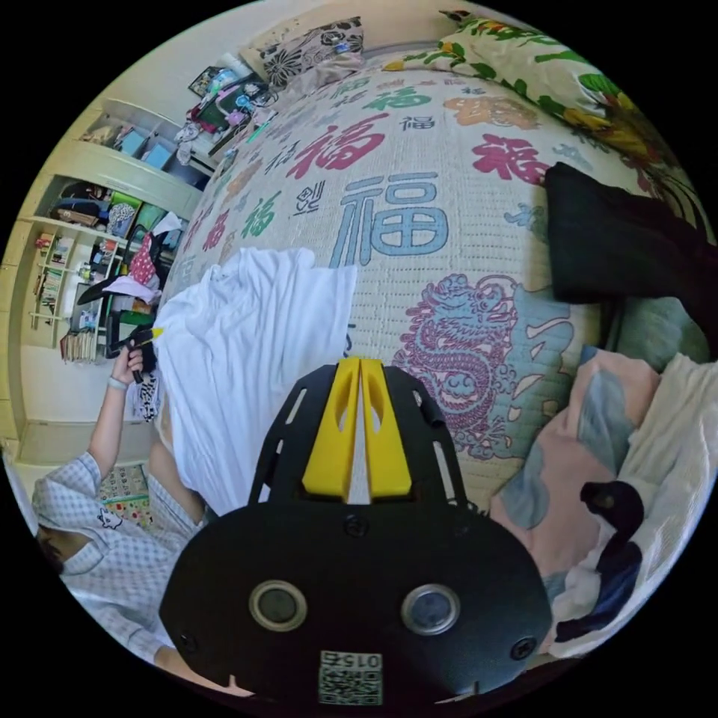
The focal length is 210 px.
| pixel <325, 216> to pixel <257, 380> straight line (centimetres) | 26 |
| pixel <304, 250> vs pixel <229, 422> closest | pixel <304, 250> |
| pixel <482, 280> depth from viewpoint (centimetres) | 17 |
